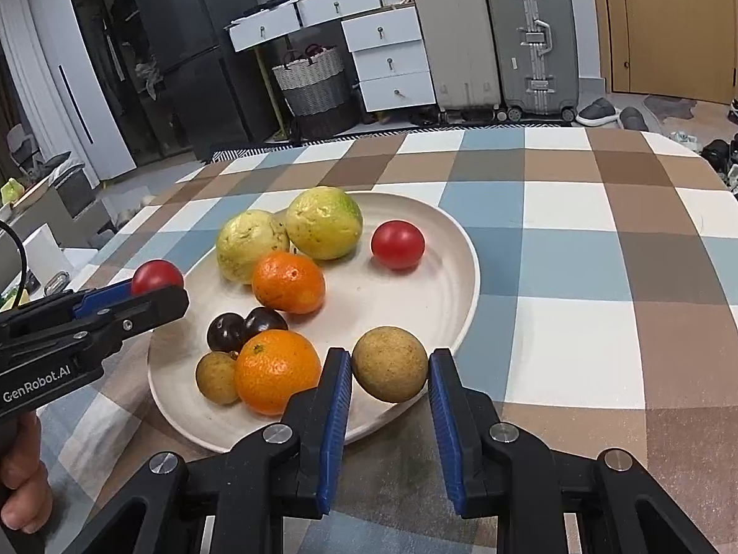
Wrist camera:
**Question:** Jaw opening for the smaller red tomato at (395, 244)?
a. 0.03 m
b. 0.02 m
**Answer:** a.

**Question:** Give me the direct distance from the small brown round fruit at (388, 356) to the round cream plate at (430, 300).
a. 0.09 m
b. 0.04 m
**Answer:** a.

**Question:** Which has the larger depth value, the round cream plate at (430, 300) or the small brown round fruit at (388, 356)?
a. the small brown round fruit
b. the round cream plate
**Answer:** b.

